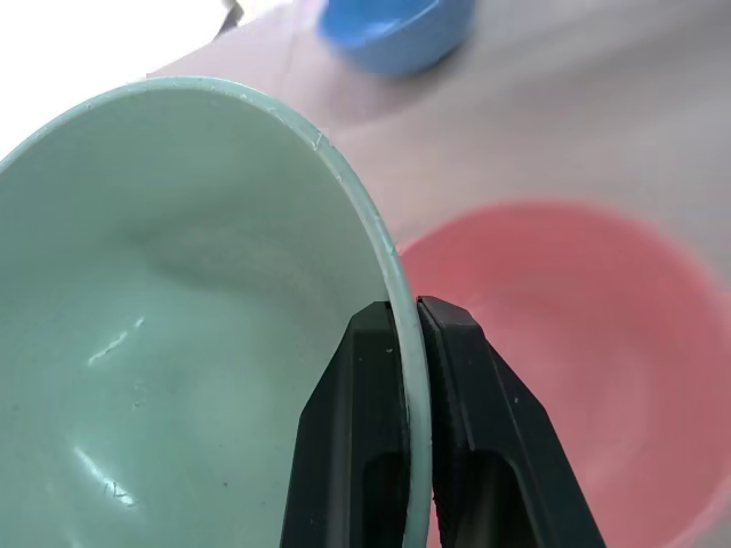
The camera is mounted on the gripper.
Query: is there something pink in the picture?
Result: yes, there is
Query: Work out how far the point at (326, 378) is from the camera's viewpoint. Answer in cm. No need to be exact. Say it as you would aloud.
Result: seven centimetres
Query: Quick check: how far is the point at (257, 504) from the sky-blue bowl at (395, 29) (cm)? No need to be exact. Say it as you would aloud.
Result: thirty-two centimetres
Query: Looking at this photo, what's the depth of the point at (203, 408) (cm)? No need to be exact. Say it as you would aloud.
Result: thirteen centimetres
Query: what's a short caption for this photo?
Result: gripper pinching a bowl's rim
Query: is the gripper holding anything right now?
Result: yes, it's gripping the rim of a pale green bowl.
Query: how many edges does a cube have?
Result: twelve edges
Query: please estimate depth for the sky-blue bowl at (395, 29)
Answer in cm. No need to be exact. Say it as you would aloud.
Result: thirty-three centimetres
